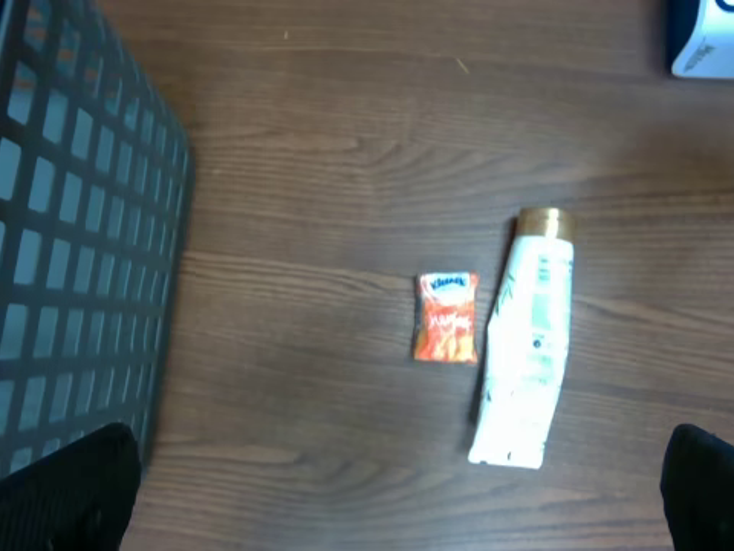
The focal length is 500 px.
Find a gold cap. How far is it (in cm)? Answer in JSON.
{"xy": [549, 222], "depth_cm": 40.7}
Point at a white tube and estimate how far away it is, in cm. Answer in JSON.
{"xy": [532, 312], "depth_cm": 39.8}
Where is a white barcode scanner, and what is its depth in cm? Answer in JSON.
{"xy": [733, 37], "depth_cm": 40.1}
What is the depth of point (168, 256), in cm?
41.7
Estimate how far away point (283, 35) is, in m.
0.477
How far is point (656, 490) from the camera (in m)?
0.088
